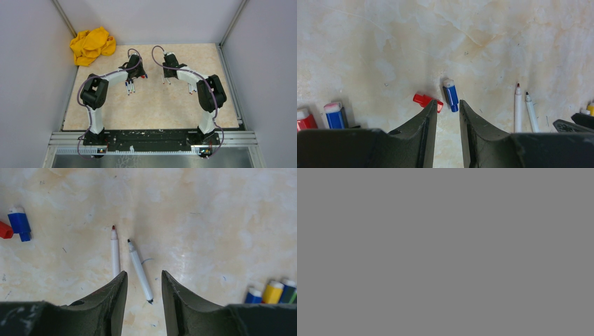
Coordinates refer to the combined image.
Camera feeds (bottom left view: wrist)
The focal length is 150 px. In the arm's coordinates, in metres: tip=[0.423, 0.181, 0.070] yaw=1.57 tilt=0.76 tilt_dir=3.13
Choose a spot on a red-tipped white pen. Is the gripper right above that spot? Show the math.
Red-tipped white pen: pixel (114, 254)
Spot straight below the gripper: (144, 264)
Gap right in the image ≈ -0.038 m
Gap up in the image ≈ 0.014 m
Image right, in the arm's axes = (cos(yaw), sin(yaw)) = (cos(1.57), sin(1.57)) = (0.001, 1.000)
Image up, in the arm's axes = (-sin(yaw), cos(yaw)) = (-1.000, 0.001)
Move = gap right × image right + gap up × image up = -0.038 × (0.001, 1.000) + 0.014 × (-1.000, 0.001) = (-0.014, -0.038) m
Goal = tip + move = (0.423, 0.181) + (-0.014, -0.038) = (0.409, 0.143) m
Length of the move = √((-0.014)² + (-0.038)²) = 0.040 m
Lined up (within 0.02 m)? 0.040 ≥ 0.02, so no
